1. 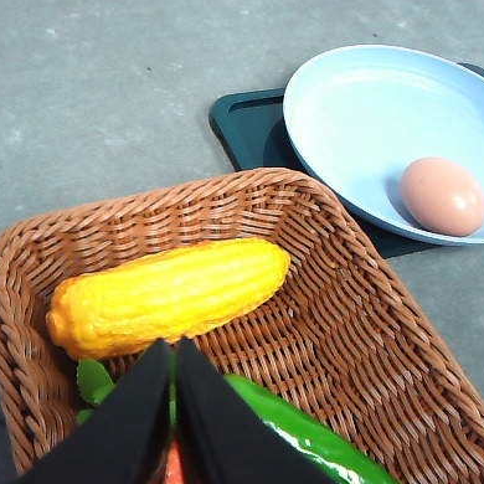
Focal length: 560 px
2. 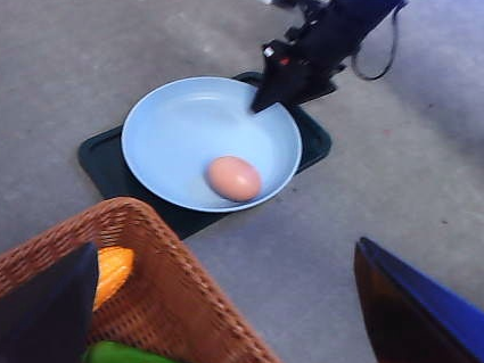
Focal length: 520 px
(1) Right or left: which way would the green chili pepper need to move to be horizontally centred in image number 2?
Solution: Right.
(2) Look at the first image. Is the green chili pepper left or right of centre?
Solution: Right.
